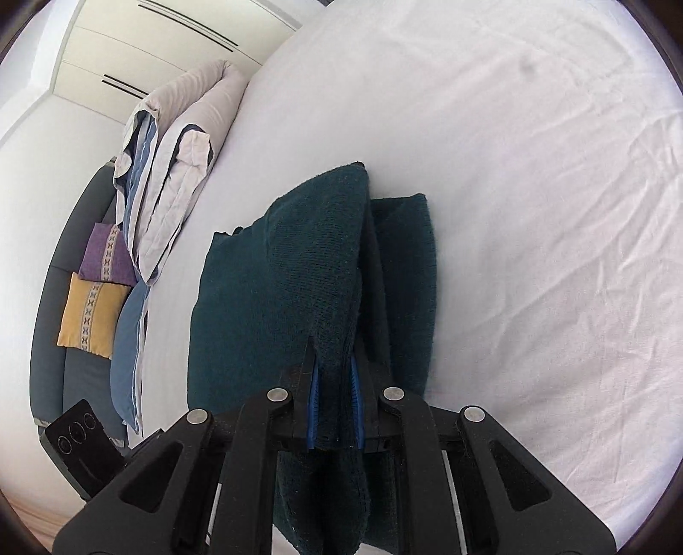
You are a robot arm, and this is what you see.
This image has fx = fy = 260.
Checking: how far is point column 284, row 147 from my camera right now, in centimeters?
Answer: 34.6 cm
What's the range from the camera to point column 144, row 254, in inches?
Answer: 31.4 in
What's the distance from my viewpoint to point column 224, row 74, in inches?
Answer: 36.3 in
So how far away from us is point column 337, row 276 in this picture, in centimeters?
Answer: 11.5 cm
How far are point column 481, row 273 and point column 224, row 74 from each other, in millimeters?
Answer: 1396 mm
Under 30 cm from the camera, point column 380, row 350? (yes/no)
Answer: yes
